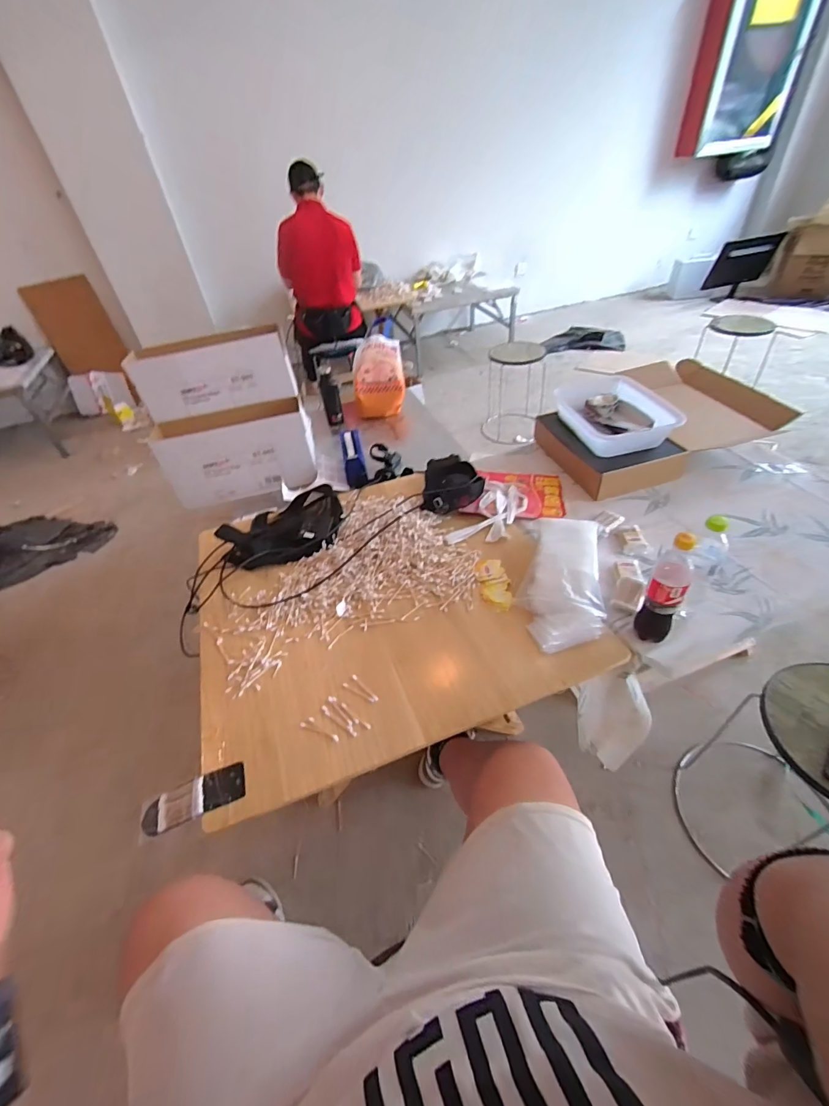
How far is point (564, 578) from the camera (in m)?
0.908
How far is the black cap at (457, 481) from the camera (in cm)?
119.6
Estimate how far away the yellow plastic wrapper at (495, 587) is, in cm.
99.1
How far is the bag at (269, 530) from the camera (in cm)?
116.4
